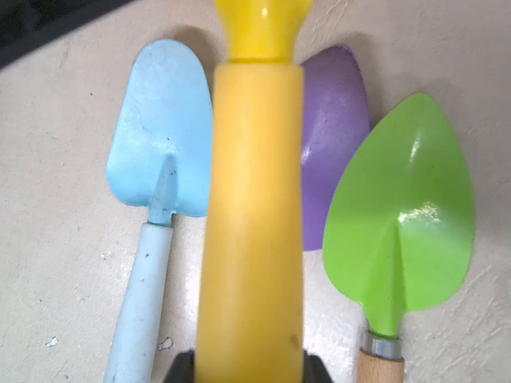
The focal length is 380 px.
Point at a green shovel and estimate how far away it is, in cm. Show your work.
Position in the image: (400, 215)
Edges: (323, 261), (442, 301)
Size in pixels = √((442 − 323)² + (301 − 261)²) = 126 px
Physical size ≈ 6.3 cm
Distance = focal length × physical size / size in pixels = 380 × 6.3 / 126 = 19.0 cm
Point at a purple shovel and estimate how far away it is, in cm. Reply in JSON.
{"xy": [337, 124], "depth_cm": 19.9}
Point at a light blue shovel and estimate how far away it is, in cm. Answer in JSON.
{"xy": [161, 145], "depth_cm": 22.7}
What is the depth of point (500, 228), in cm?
19.1
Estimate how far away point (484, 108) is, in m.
0.192
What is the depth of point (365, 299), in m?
0.201
